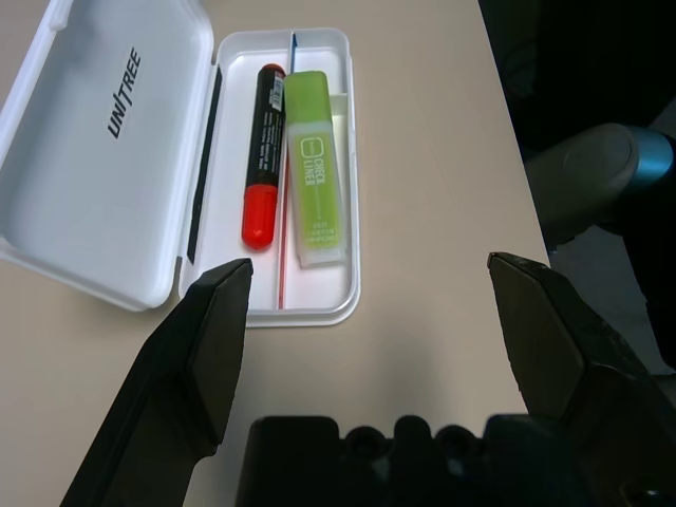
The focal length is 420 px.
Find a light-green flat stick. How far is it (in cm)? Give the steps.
Pixel: (314, 169)
Opposite edges: (289, 171), (336, 167)
Apparent size = sqrt((336 - 289)^2 + (171 - 167)^2) = 47 px
Actual size: about 2.5 cm
Distance = focal length * actual size / apparent size = 420 * 2.5 / 47 = 22.3 cm
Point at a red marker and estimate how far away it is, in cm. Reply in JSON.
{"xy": [262, 158], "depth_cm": 22.9}
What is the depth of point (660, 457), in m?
0.064
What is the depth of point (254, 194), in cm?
22.0
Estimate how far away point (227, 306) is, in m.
0.101
